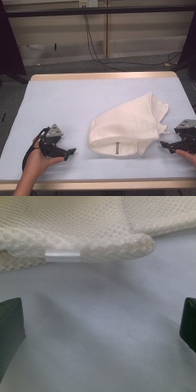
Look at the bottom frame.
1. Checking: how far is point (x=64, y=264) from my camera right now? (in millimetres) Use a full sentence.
Point (x=64, y=264) appears at a camera distance of 130 millimetres.
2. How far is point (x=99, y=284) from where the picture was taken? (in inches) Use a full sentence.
The range from the camera to point (x=99, y=284) is 4.9 inches.
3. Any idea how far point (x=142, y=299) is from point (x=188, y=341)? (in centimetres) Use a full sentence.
The straight-line distance between point (x=142, y=299) and point (x=188, y=341) is 3.7 centimetres.
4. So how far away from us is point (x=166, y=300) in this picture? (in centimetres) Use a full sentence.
From the viewpoint of this photo, point (x=166, y=300) is 11.8 centimetres away.
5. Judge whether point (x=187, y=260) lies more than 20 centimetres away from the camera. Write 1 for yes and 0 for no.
0
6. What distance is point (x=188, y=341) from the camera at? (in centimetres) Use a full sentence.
The distance from the camera to point (x=188, y=341) is 9.3 centimetres.
